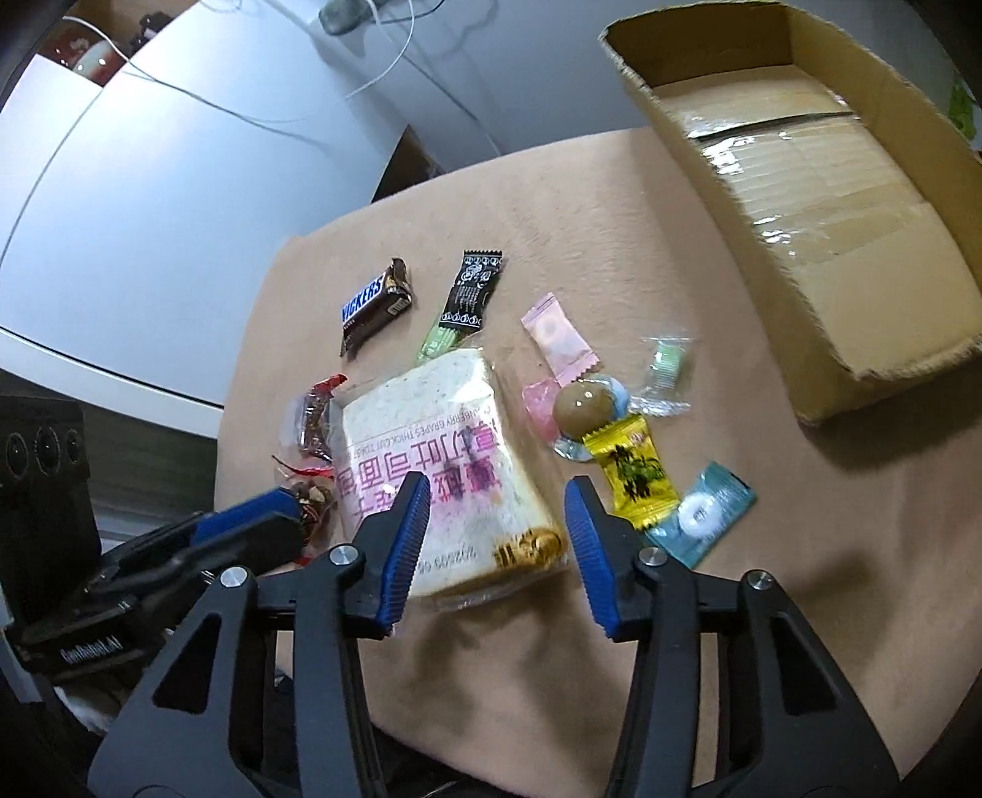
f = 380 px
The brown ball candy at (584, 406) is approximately 0.027 metres in width.
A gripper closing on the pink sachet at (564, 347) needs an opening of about 0.020 metres.
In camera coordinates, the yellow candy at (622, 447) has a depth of 0.146 metres.
